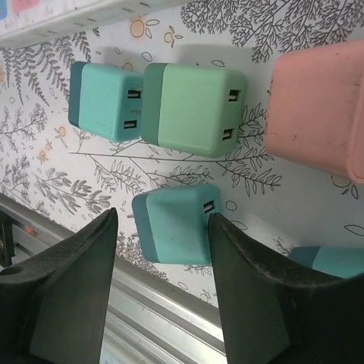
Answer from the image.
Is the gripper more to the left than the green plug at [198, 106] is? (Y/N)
Y
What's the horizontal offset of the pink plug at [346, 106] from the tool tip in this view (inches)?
2.2 in right
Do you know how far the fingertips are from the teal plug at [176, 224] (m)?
Roughly 0.012 m
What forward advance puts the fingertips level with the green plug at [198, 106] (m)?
Roughly 0.030 m
